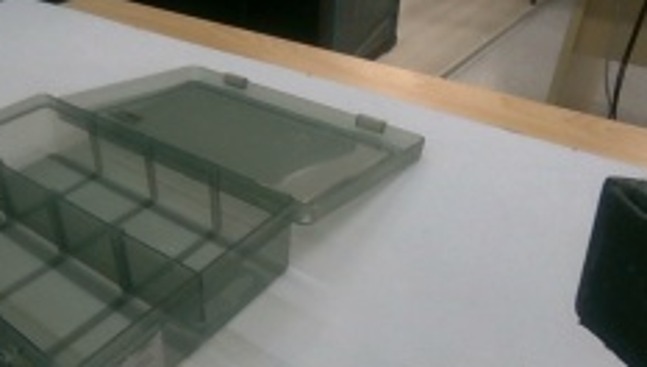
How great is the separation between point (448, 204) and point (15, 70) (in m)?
0.39

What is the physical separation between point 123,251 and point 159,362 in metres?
0.06

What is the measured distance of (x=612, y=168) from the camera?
1.294ft

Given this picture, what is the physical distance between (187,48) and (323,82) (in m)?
0.14

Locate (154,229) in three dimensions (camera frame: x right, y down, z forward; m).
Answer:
(-0.092, 0.025, 0.317)

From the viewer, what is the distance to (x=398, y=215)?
1.117 feet

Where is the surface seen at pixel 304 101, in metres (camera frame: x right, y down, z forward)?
(-0.015, -0.059, 0.442)

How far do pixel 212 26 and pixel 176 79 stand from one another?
20.6 centimetres

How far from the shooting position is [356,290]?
288mm

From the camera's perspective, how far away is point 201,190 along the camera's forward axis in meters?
0.32

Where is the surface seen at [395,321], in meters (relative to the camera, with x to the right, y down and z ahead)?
(0.031, 0.061, 0.272)

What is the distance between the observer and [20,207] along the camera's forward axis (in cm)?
30.2

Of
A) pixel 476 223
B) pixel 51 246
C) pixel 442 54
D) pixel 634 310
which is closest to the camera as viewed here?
pixel 634 310

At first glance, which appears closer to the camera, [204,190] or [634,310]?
[634,310]

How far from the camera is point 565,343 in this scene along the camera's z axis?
0.869 feet

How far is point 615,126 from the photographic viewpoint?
481mm

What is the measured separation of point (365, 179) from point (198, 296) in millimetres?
149

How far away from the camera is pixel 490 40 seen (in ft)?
8.77

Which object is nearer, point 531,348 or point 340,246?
point 531,348

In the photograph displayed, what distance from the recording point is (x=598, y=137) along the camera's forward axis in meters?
0.46

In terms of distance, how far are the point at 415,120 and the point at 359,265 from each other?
168mm

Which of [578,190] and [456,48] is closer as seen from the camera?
[578,190]

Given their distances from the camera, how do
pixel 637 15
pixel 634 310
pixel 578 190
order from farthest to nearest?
1. pixel 637 15
2. pixel 578 190
3. pixel 634 310
